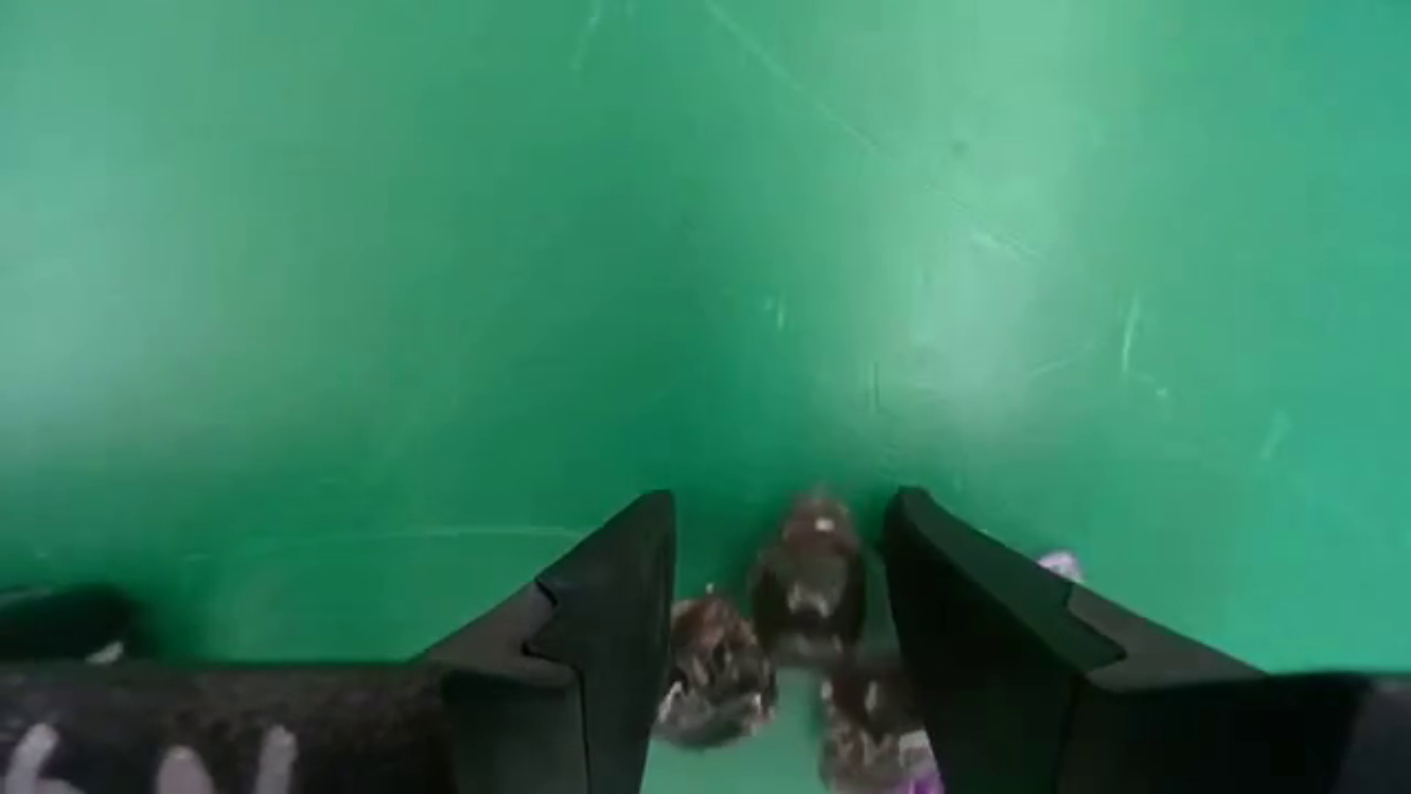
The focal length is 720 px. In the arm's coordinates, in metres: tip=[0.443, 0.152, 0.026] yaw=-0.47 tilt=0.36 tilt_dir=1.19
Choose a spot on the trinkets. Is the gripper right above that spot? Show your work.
Trinkets: pixel (805, 578)
Where the gripper would land: (783, 522)
Gap right in the picture ~ 0.003 m
Gap up in the picture ~ -0.008 m
Picture right, in the arm's axes = (cos(yaw), sin(yaw)) = (cos(-0.47), sin(-0.47)) = (0.892, -0.453)
Picture up, in the arm's axes = (-sin(yaw), cos(yaw)) = (0.453, 0.892)
Move = gap right * picture right + gap up * picture up = 0.003 * (0.892, -0.453) + (-0.008) * (0.453, 0.892) = (-0.001, -0.008) m
New position = tip + move = (0.443, 0.152) + (-0.001, -0.008) = (0.442, 0.144) m
Distance to move = sqrt((-0.001)**2 + (-0.008)**2) = 0.008 m
Lined up (within 0.02 m)? 0.008 < 0.02, so yes
